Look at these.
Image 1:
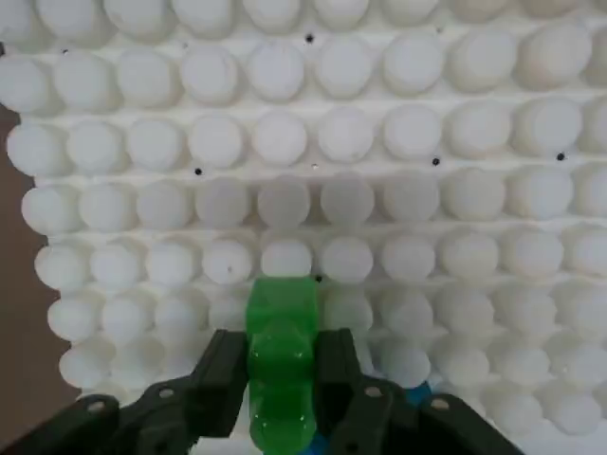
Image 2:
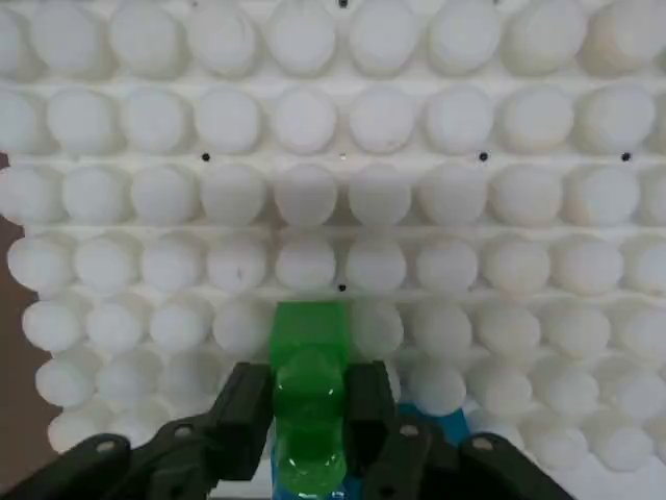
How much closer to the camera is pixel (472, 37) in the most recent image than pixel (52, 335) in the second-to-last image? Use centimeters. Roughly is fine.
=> 9
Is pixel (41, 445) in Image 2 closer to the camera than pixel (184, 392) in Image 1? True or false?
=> false
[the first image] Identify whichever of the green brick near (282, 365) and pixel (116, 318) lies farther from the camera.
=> pixel (116, 318)
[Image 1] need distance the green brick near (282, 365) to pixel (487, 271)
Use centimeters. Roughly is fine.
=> 12
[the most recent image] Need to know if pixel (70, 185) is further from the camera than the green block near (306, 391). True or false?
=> true
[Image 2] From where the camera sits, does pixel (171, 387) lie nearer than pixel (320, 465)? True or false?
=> false
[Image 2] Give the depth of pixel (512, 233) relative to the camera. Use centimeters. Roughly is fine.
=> 18
